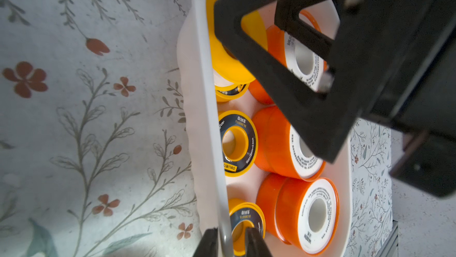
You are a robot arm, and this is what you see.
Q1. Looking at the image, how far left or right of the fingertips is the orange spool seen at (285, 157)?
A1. 1.6 in to the right

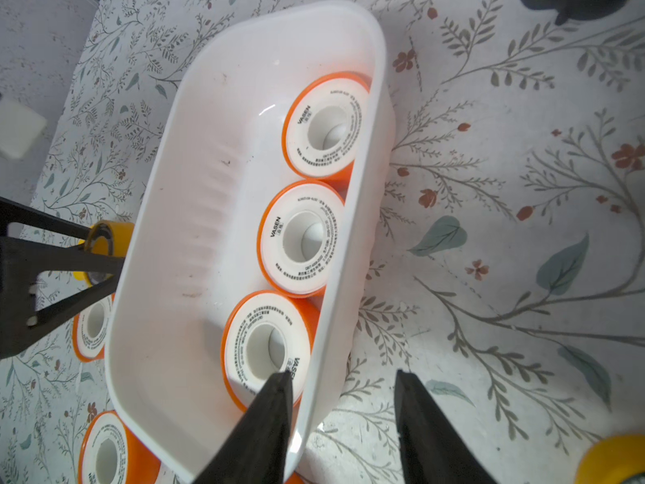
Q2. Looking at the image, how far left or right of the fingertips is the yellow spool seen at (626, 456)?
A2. 4.4 in to the right

